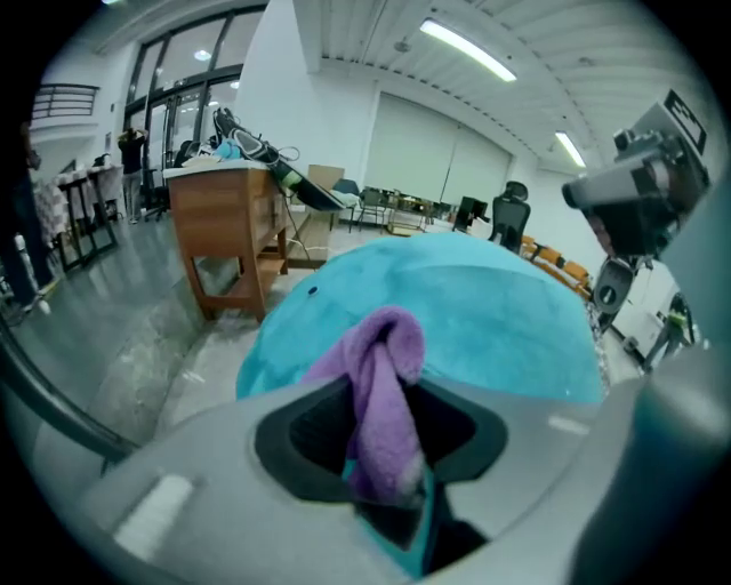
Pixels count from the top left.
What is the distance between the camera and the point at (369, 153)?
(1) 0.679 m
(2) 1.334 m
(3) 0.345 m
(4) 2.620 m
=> (4) 2.620 m
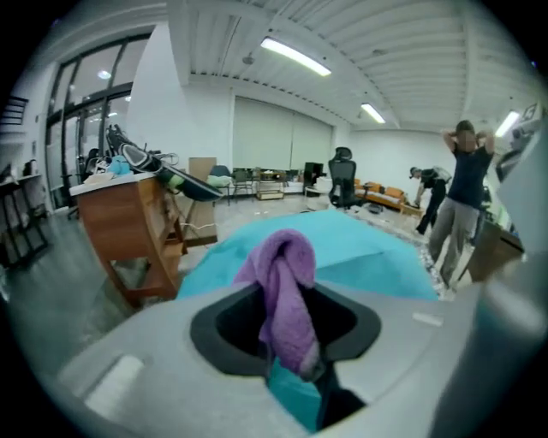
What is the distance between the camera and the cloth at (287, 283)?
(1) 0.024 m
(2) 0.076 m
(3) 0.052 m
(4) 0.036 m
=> (2) 0.076 m
